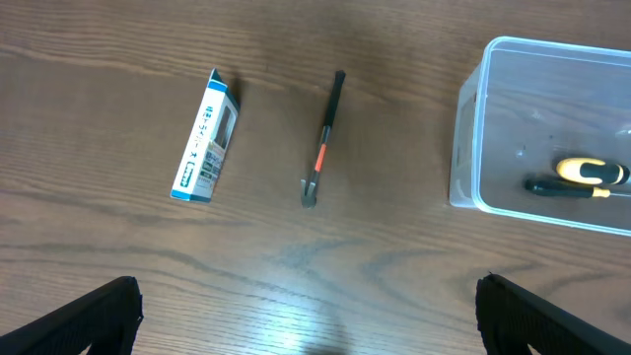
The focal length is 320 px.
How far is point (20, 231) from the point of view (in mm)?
410

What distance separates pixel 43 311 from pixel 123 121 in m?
0.257

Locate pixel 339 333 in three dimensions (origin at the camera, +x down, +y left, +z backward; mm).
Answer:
(187, -26, -383)

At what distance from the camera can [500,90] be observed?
42.1cm

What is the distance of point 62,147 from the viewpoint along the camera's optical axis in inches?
16.76

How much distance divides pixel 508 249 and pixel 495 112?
0.176 meters

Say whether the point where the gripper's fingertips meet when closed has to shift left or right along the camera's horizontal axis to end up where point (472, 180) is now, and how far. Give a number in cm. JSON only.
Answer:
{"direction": "right", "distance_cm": 15.4}

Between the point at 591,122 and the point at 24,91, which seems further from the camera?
the point at 24,91

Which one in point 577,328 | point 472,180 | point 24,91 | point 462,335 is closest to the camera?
point 577,328

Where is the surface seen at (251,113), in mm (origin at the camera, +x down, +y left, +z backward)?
(-85, 88, -427)

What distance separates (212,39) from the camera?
1.459 feet

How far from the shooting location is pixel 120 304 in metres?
0.077

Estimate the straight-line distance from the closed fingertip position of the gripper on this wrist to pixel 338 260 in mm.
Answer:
309

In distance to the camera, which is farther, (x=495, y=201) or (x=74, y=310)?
(x=495, y=201)

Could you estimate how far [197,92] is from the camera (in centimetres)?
43.3

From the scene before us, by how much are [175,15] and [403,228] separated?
0.430m

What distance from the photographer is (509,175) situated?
1.323ft

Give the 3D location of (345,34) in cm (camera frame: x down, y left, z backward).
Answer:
(-19.9, -3.8, -44.1)

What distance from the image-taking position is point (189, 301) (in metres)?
0.393

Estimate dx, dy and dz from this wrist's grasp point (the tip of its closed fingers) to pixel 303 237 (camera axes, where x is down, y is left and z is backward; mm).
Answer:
(40, 17, -306)

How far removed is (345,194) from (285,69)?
0.619ft

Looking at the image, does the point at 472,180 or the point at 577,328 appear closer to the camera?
the point at 577,328

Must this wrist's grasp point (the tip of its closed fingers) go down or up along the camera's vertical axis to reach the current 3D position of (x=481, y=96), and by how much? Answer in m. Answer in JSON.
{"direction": "up", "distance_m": 0.116}

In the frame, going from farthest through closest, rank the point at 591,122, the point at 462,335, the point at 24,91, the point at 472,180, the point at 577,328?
the point at 24,91 → the point at 591,122 → the point at 462,335 → the point at 472,180 → the point at 577,328

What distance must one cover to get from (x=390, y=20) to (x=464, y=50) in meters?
0.109

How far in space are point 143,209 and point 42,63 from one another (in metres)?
0.260

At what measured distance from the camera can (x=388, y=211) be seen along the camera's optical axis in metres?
0.403
